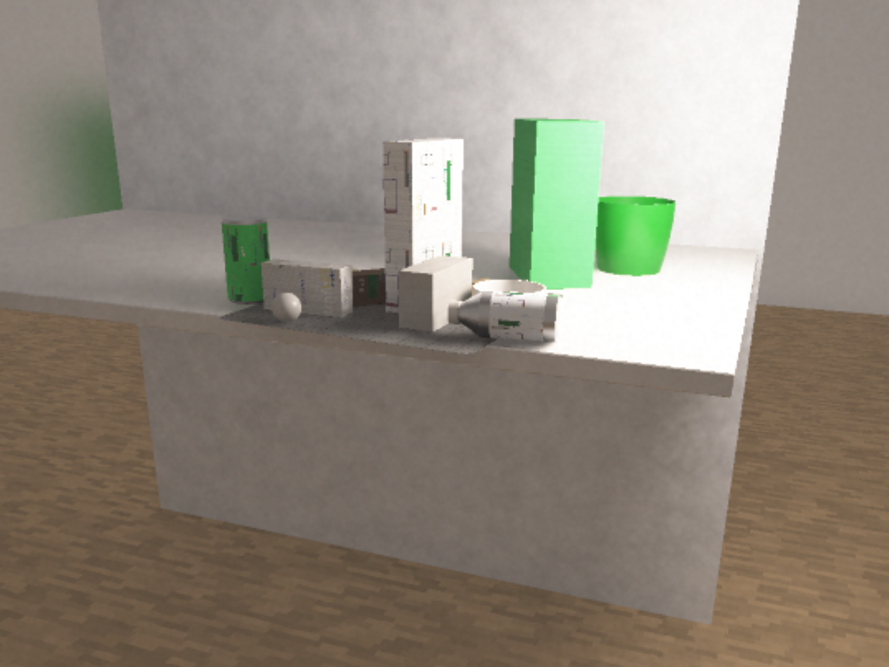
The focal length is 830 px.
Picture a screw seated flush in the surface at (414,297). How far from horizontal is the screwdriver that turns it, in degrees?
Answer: roughly 0°
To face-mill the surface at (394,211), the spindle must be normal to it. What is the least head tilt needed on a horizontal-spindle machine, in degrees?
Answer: roughly 0°
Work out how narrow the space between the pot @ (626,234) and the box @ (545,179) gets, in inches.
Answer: roughly 1.6 inches
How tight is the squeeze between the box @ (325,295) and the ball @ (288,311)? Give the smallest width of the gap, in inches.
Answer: roughly 1.0 inches
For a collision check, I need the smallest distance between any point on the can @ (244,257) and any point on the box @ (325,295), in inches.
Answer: roughly 0.9 inches
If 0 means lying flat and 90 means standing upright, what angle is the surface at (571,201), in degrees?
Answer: roughly 90°
